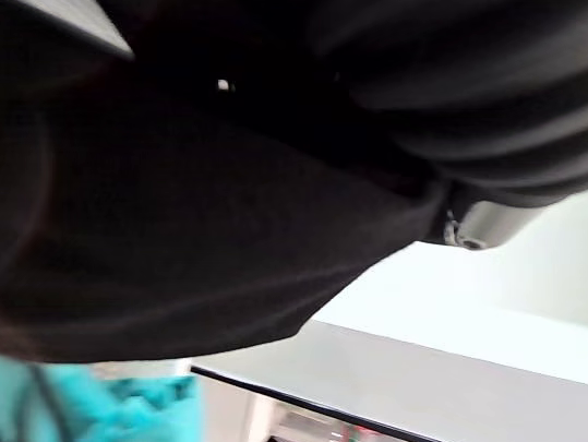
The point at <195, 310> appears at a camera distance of 8.1 cm.
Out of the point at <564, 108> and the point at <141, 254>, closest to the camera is the point at <564, 108>.
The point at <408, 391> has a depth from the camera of 33.5 cm.
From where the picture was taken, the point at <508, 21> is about 4.1 cm away.
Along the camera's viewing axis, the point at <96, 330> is 7.9 cm out.
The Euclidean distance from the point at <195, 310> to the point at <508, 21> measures 8.0 cm.
